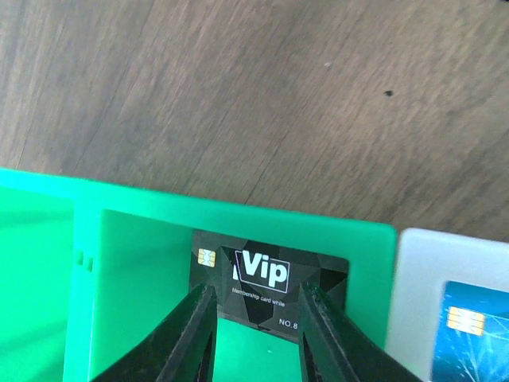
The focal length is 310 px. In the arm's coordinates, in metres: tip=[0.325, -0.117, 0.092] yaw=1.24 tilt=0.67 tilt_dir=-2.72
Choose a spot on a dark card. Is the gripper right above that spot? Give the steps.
Dark card: at (257, 278)
Going straight down, the gripper lands at: (310, 271)
Gap right in the image ≈ -0.027 m
Gap up in the image ≈ -0.006 m
Image right, in the arm's axes = (cos(yaw), sin(yaw)) = (cos(1.24), sin(1.24)) = (0.325, 0.946)
Image up, in the arm's axes = (-sin(yaw), cos(yaw)) = (-0.946, 0.325)
Move = gap right × image right + gap up × image up = -0.027 × (0.325, 0.946) + (-0.006) × (-0.946, 0.325) = (-0.003, -0.027) m
Goal = tip + move = (0.325, -0.117) + (-0.003, -0.027) = (0.322, -0.144) m
Length of the move = √((-0.003)² + (-0.027)²) = 0.027 m
Lined up (within 0.02 m)? 0.027 ≥ 0.02, so no
